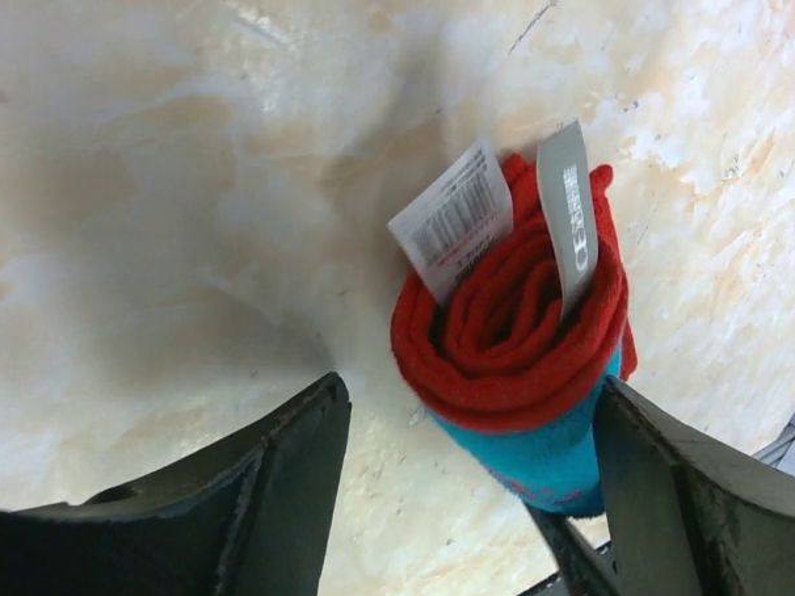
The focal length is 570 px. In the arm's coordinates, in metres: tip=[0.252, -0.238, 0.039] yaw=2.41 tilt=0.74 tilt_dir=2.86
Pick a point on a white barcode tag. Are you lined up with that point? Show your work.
White barcode tag: pixel (453, 223)
Going straight down, the gripper lands at: (468, 388)
Offset right in the image ≈ 0.010 m, ignoring height (the point only appears left of the landing spot because of the viewpoint)
Offset up in the image ≈ 0.038 m
Image right, in the arm's axes = (cos(yaw), sin(yaw)) = (cos(2.41), sin(2.41)) = (-0.744, 0.668)
Image up, in the arm's axes = (-sin(yaw), cos(yaw)) = (-0.668, -0.744)
Move = offset right · image right + offset up · image up = 0.010 · (-0.744, 0.668) + 0.038 · (-0.668, -0.744) = (-0.033, -0.022) m
Goal = tip + move = (0.252, -0.238) + (-0.033, -0.022) = (0.219, -0.260) m
Length of the move = √((-0.033)² + (-0.022)²) = 0.040 m
Lined up (within 0.02 m)? 0.040 ≥ 0.02, so no
